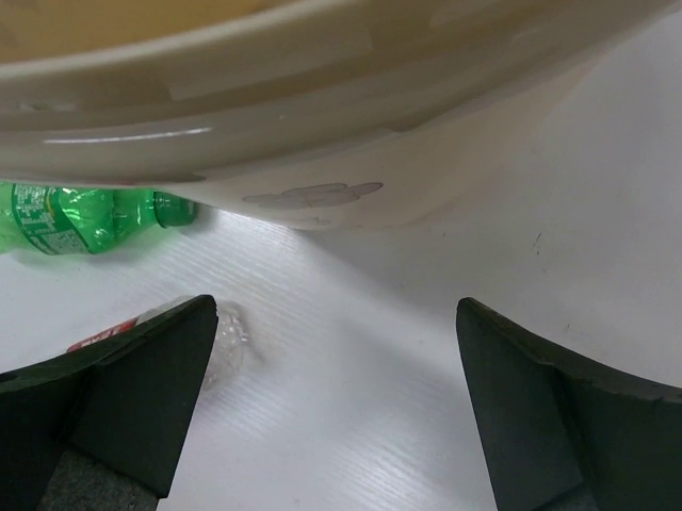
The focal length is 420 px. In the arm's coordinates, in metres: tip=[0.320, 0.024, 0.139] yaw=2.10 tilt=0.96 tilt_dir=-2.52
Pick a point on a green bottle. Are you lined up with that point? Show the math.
Green bottle: pixel (55, 220)
Going straight down, the gripper lands at: (366, 298)
Error right in the image ≈ -0.182 m
Error up in the image ≈ 0.046 m
Image right, in the arm's axes = (cos(yaw), sin(yaw)) = (cos(2.10), sin(2.10)) = (-0.505, 0.863)
Image up, in the arm's axes = (-sin(yaw), cos(yaw)) = (-0.863, -0.505)
Move = error right × image right + error up × image up = -0.182 × (-0.505, 0.863) + 0.046 × (-0.863, -0.505) = (0.052, -0.180) m
Target = tip + move = (0.320, 0.024) + (0.052, -0.180) = (0.372, -0.156) m
Length of the move = √(0.052² + (-0.180)²) = 0.187 m
Lined up (within 0.02 m)? 0.187 ≥ 0.02, so no
